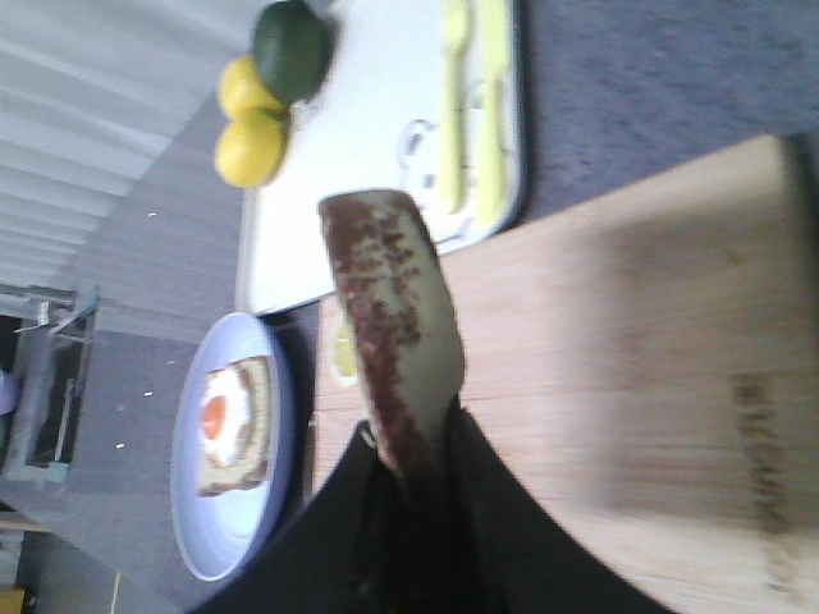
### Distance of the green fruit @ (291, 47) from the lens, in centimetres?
53.4 cm

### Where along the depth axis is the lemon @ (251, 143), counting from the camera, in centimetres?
59.2 cm

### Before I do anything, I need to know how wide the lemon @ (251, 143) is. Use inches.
3.0 in

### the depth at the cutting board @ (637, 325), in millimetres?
255 mm

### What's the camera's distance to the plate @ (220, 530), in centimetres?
56.8 cm

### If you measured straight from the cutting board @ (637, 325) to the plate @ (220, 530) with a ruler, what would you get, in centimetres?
45.3 cm

